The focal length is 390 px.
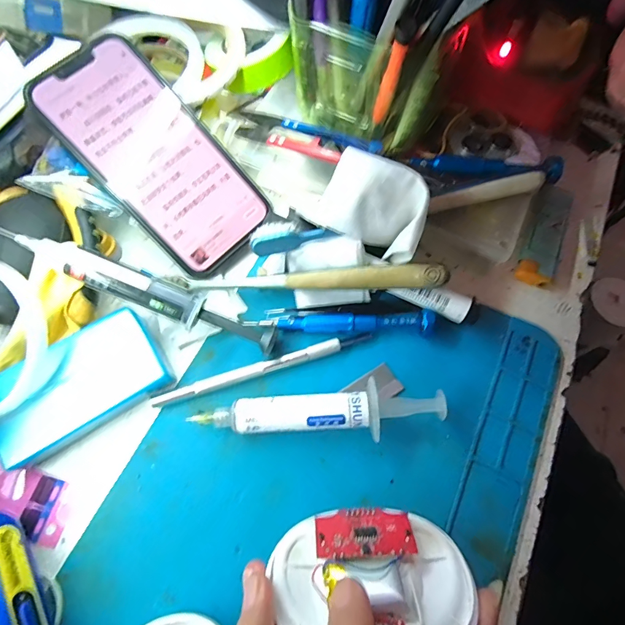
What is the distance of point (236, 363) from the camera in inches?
9.04

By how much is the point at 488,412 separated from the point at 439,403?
3.5 centimetres

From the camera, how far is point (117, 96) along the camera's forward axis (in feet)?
0.771

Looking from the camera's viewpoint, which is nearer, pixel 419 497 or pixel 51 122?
pixel 419 497

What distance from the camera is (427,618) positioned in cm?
14.8

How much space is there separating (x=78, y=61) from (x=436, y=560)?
0.325m

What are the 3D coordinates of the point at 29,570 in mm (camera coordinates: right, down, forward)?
(-128, 117, 176)

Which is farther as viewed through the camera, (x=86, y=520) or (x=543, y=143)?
(x=543, y=143)

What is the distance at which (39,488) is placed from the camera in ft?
0.688

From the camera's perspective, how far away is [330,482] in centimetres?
20.8

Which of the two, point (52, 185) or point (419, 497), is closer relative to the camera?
point (419, 497)

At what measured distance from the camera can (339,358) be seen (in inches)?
9.06

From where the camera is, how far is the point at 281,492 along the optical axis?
0.680 ft

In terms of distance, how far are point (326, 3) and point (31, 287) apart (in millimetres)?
206

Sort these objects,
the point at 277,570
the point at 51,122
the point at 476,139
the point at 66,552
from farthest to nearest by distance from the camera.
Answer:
the point at 476,139 → the point at 51,122 → the point at 66,552 → the point at 277,570

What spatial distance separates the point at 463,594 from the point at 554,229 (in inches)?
8.73

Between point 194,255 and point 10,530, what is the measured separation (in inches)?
6.54

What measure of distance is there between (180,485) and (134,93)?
0.232m

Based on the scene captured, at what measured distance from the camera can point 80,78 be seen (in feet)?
0.749

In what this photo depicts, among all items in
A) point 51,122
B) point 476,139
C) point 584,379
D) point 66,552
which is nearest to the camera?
point 66,552

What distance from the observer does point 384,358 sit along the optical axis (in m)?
0.233

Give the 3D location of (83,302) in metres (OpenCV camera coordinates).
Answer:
(-0.128, -0.005, 0.216)

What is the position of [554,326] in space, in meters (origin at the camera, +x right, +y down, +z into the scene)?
(0.151, 0.009, 0.241)
